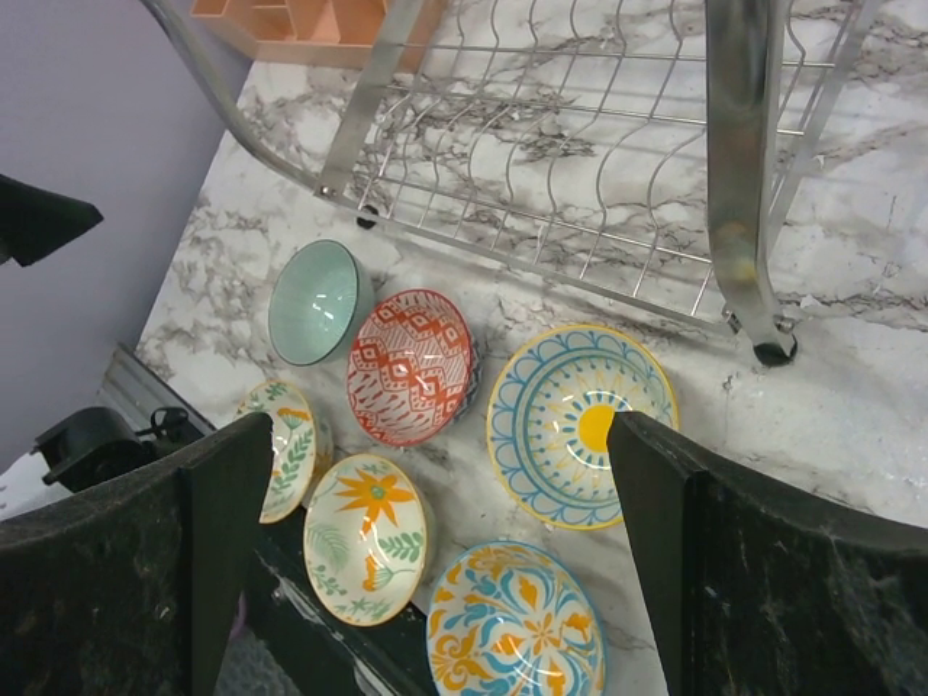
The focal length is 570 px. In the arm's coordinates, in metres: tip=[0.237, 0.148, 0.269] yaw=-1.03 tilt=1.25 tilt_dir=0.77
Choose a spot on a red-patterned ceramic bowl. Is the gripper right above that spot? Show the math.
Red-patterned ceramic bowl: at (411, 361)
Where the gripper would land: (681, 478)
Offset right in the image ~ -0.201 m
Offset up in the image ~ 0.106 m
Image right, in the arm's axes = (cos(yaw), sin(yaw)) = (cos(-1.03), sin(-1.03)) = (0.515, -0.857)
Image up, in the arm's axes = (-sin(yaw), cos(yaw)) = (0.857, 0.515)
Move = offset right * image right + offset up * image up = -0.201 * (0.515, -0.857) + 0.106 * (0.857, 0.515) = (-0.013, 0.227) m
New position = tip + move = (0.237, 0.148) + (-0.013, 0.227) = (0.224, 0.375) m
Distance to move = sqrt((-0.013)**2 + 0.227**2) = 0.227 m
Lined up (within 0.02 m)? 0.227 >= 0.02, so no
